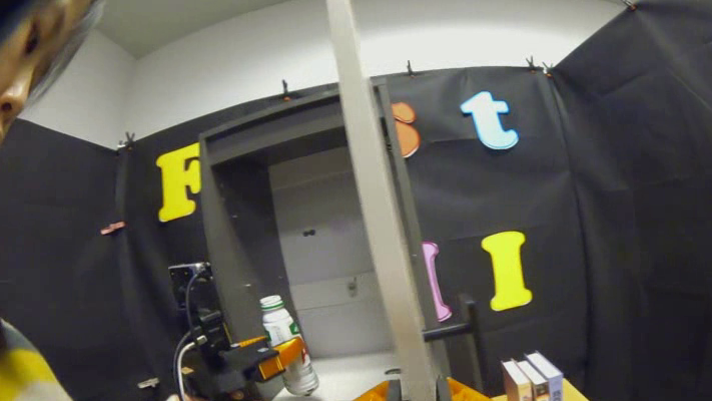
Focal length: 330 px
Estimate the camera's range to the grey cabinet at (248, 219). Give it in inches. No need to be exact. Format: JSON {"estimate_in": 27}
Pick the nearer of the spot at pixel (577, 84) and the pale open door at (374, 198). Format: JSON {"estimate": "pale open door at (374, 198)"}
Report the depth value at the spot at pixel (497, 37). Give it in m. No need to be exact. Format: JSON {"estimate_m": 1.22}
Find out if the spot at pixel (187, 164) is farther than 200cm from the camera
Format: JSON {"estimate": false}
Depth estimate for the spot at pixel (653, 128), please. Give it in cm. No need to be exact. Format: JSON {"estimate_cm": 59}
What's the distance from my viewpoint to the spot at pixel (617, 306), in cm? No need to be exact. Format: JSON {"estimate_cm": 75}
